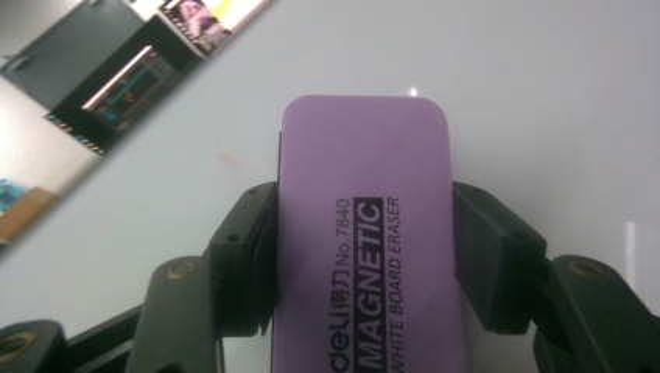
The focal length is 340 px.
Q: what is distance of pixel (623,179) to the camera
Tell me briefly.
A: 0.12 m.
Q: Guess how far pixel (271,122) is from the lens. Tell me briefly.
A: The depth is 0.13 m.
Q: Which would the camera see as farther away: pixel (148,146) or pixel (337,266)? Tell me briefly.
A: I'd go with pixel (148,146).
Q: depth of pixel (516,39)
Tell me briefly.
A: Estimated at 0.13 m.
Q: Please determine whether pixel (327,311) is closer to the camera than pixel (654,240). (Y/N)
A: Y
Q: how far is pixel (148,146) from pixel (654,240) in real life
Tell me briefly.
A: Around 0.18 m, point to point.
